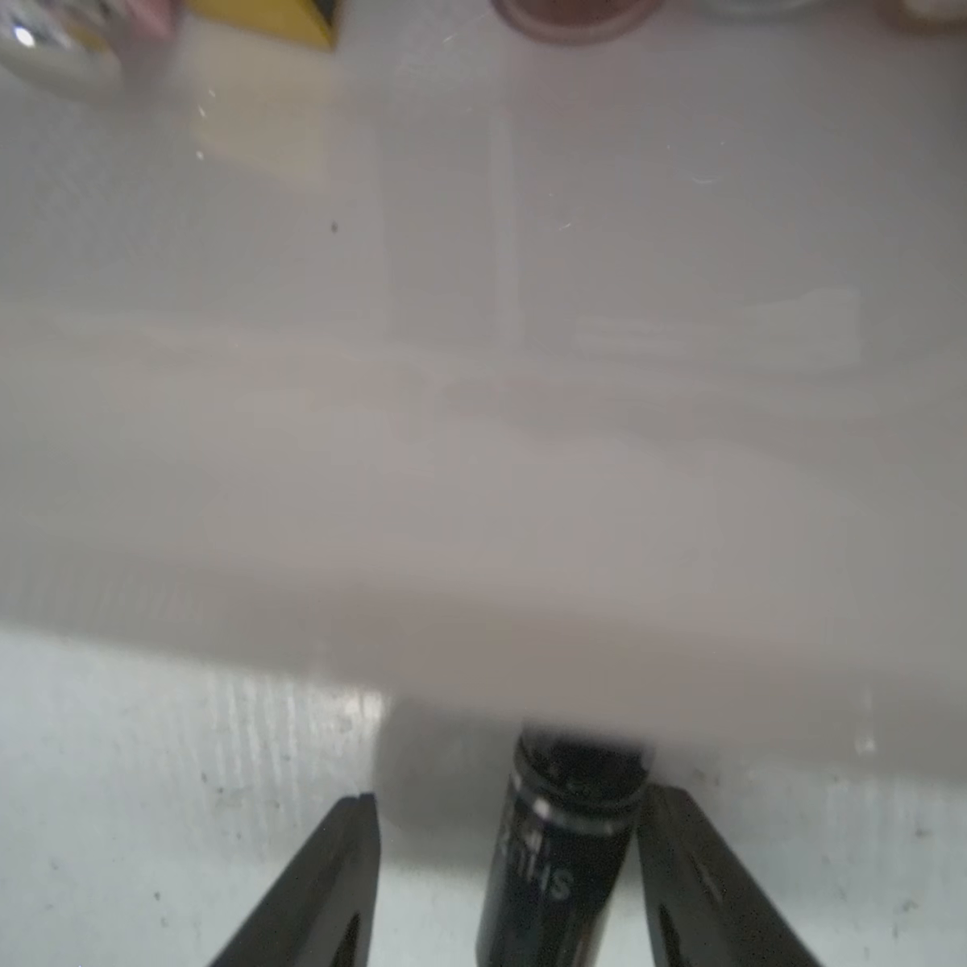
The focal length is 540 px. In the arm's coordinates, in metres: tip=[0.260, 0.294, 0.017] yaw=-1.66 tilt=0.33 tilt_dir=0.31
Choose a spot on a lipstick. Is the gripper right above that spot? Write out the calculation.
Lipstick: at (558, 871)
Where the gripper would land: (501, 817)
Error right in the image ≈ 0.009 m
Error up in the image ≈ -0.001 m
Image right, in the arm's axes = (cos(yaw), sin(yaw)) = (cos(-1.66), sin(-1.66)) = (-0.089, -0.996)
Image up, in the arm's axes = (-sin(yaw), cos(yaw)) = (0.996, -0.089)
Move = error right × image right + error up × image up = 0.009 × (-0.089, -0.996) + (-0.001) × (0.996, -0.089) = (-0.002, -0.009) m
Goal = tip + move = (0.260, 0.294) + (-0.002, -0.009) = (0.258, 0.285) m
Length of the move = √((-0.002)² + (-0.009)²) = 0.009 m
Lined up (within 0.02 m)? 0.009 < 0.02, so yes
